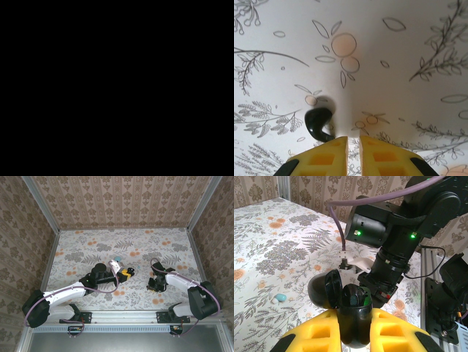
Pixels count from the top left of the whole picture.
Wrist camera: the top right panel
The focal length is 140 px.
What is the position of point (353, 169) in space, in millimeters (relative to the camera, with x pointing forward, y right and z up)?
(116, 1, -67)

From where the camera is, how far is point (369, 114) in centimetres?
8.5

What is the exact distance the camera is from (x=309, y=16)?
0.217ft

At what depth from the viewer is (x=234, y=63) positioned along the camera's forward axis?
93 millimetres

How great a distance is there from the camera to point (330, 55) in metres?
0.073

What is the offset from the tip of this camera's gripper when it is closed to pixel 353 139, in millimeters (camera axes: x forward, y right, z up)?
(5, 0, 0)

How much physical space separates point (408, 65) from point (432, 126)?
3.8 centimetres

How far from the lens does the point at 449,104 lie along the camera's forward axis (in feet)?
0.227

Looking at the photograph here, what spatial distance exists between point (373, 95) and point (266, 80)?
2.74 inches

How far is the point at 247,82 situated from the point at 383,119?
96 millimetres

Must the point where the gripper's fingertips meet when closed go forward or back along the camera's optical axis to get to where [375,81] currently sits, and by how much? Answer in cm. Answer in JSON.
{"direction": "back", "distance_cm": 2.0}

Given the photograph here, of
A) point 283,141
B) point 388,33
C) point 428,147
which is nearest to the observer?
point 388,33

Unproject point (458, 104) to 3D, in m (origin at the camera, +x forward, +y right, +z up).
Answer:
(0.068, 0.051, -0.008)

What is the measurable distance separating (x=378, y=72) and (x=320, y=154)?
5.0 centimetres

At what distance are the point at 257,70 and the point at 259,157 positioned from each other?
0.109 metres

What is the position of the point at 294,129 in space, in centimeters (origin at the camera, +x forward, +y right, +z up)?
(11.0, -4.4, -3.2)

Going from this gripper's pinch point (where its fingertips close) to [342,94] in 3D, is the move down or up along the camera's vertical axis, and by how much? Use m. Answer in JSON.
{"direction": "up", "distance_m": 0.032}

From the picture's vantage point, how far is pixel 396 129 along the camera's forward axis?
0.279ft

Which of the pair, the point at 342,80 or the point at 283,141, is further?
the point at 283,141

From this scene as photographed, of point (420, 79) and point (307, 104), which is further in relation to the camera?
point (307, 104)

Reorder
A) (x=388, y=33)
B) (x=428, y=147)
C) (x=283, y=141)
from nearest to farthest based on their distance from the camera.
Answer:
(x=388, y=33) → (x=428, y=147) → (x=283, y=141)

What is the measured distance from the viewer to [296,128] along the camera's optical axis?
110 millimetres

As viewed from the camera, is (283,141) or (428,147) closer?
(428,147)

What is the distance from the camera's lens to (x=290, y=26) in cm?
7.1

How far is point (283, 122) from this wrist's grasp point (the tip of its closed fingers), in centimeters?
5.7

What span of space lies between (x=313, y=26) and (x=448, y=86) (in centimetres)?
6.9

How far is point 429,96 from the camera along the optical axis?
0.070 metres
